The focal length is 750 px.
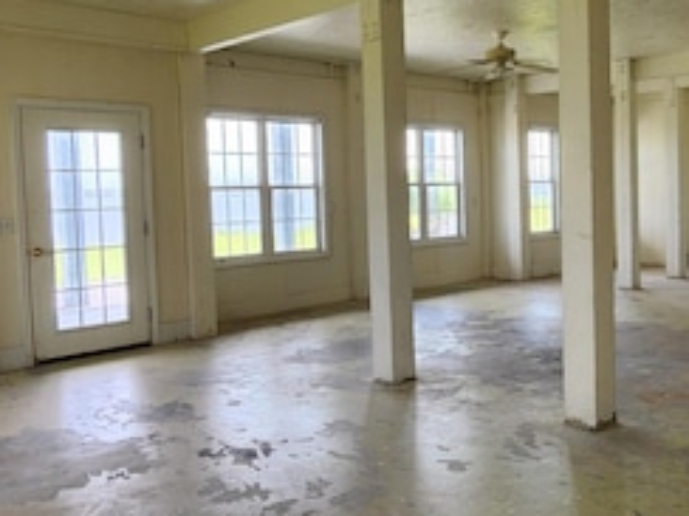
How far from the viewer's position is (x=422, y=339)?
21.1 ft

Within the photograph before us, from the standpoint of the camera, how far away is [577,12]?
11.7ft

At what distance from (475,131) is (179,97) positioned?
4237 mm

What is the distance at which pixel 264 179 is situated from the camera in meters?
8.23

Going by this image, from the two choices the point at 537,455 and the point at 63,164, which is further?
the point at 63,164

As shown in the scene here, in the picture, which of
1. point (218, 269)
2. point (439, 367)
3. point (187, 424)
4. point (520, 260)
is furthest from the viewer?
point (520, 260)

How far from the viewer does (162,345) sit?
698 cm

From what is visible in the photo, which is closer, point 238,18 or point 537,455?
point 537,455

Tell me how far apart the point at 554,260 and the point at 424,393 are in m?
6.08

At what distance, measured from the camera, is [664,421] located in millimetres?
3756

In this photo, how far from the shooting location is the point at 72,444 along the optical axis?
4.38 m

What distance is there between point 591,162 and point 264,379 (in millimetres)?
2878

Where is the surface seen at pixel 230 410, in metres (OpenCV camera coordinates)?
(-0.62, 0.90, 4.76)

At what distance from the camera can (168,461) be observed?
3949 mm

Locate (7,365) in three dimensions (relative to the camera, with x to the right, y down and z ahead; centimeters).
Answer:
(-242, 79, 641)

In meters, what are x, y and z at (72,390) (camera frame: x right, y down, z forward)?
(-1.73, 0.88, 5.62)

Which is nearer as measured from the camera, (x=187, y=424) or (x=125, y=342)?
(x=187, y=424)

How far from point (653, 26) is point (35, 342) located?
592cm

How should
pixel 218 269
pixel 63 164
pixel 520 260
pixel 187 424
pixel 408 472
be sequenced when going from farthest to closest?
pixel 520 260 > pixel 218 269 > pixel 63 164 > pixel 187 424 > pixel 408 472

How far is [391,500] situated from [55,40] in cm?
487

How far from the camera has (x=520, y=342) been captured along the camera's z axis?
6.01 meters

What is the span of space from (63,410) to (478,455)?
275 centimetres

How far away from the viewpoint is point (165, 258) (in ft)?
23.2
